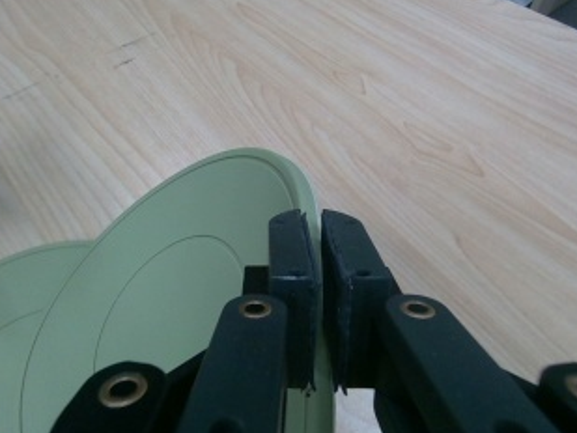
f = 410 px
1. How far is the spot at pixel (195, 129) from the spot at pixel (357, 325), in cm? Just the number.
22.5
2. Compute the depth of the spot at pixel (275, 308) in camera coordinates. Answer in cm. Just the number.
7.1
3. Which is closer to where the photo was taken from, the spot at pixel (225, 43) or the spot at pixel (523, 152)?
spot at pixel (523, 152)
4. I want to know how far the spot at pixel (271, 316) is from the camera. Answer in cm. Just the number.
6.9
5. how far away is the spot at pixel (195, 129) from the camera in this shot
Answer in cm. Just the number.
27.3
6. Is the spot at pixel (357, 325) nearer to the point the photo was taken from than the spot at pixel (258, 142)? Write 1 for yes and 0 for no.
1
